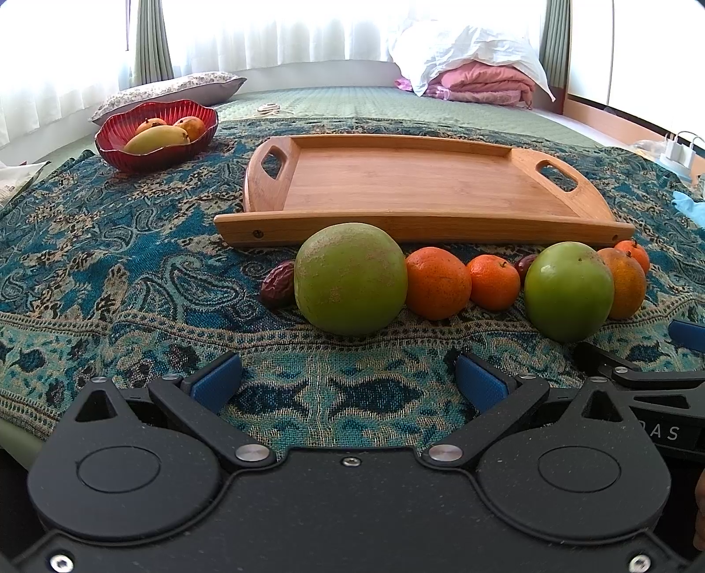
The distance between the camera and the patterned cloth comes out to 20 centimeters.
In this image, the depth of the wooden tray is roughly 31 centimeters.
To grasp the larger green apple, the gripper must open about 5 centimeters.
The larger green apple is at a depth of 14 centimeters.
